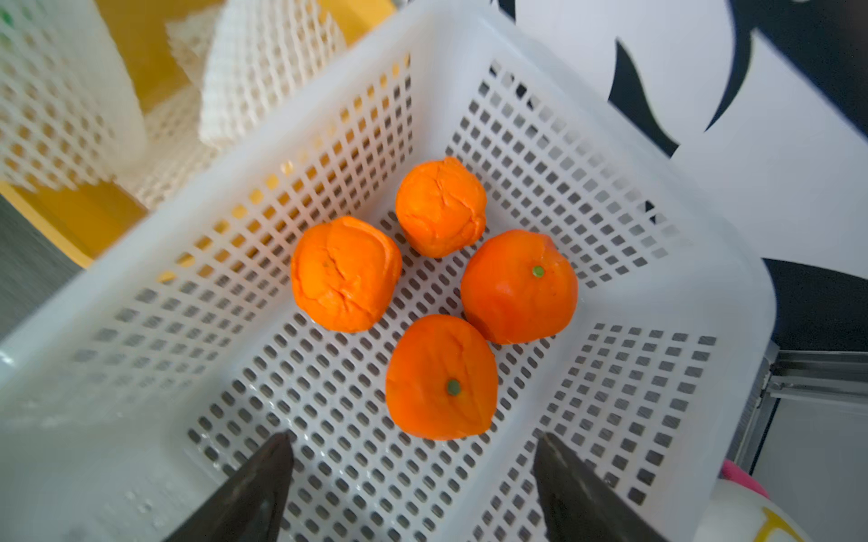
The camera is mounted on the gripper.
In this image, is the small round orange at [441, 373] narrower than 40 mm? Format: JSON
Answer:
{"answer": false}
